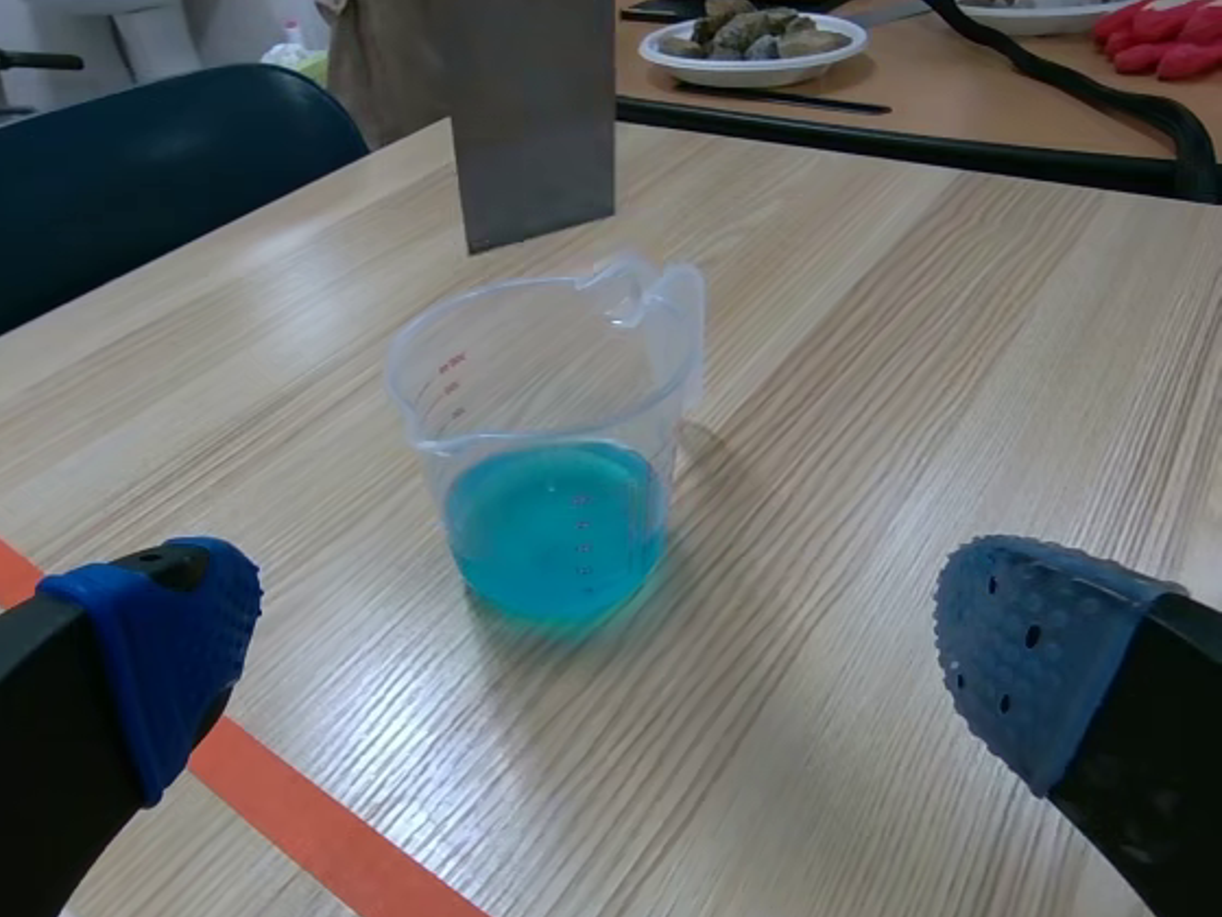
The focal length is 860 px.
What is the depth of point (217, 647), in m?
0.101
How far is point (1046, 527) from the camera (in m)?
0.301
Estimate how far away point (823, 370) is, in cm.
38.5
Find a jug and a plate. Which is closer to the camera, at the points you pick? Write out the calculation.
Jug: pixel (540, 391), depth: about 31.8 cm
Plate: pixel (705, 73), depth: about 65.3 cm
Depths: 31.8 < 65.3
Closer: jug
